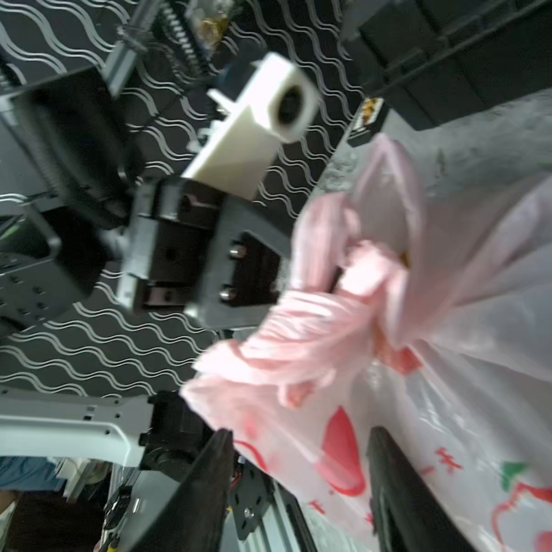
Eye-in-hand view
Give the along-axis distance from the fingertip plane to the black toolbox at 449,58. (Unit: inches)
Approximately 12.2 inches

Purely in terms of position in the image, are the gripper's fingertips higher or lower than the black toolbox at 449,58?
Lower

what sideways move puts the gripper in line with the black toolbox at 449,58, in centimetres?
Right 14.7 centimetres

